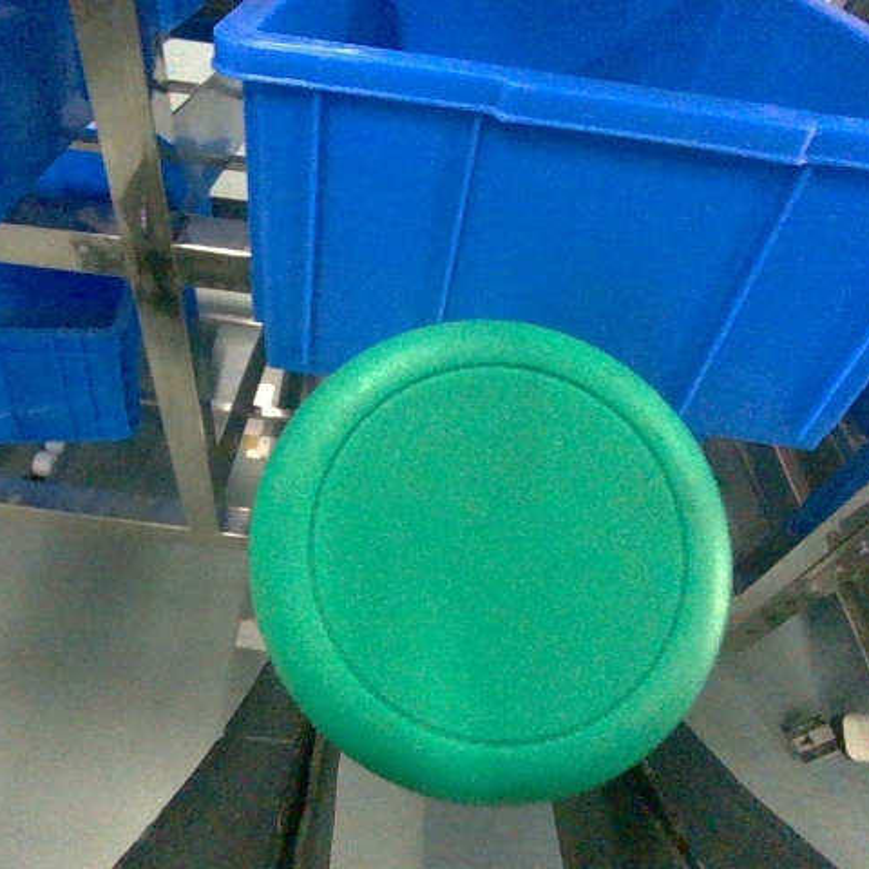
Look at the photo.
With the camera unmoved, the horizontal direction the blue bin @ x=594, y=218 must move in to be centred is left.
The vertical direction in the picture that takes the green button to the blue bin @ x=594, y=218 is up.
Pushing the green button to the blue bin @ x=594, y=218 moves it, in depth from the camera, farther
